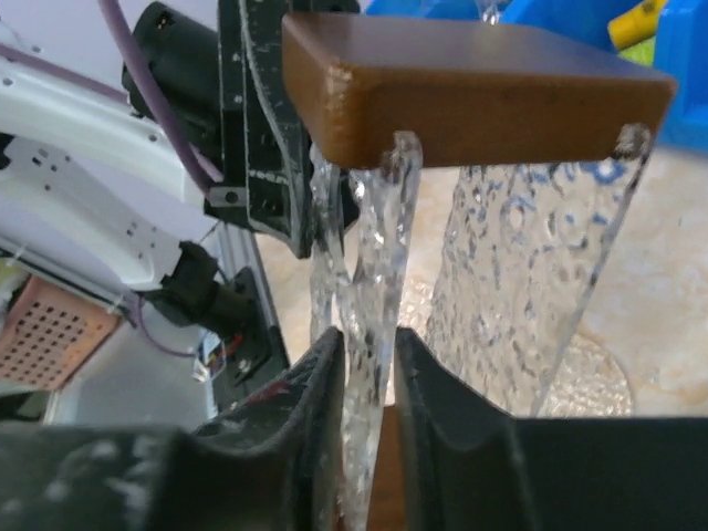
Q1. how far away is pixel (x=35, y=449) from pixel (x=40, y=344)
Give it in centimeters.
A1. 107.4

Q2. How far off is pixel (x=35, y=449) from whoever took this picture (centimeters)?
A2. 3.3

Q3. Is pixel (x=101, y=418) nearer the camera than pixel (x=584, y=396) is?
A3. No

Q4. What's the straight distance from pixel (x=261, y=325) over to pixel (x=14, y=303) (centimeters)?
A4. 54.3

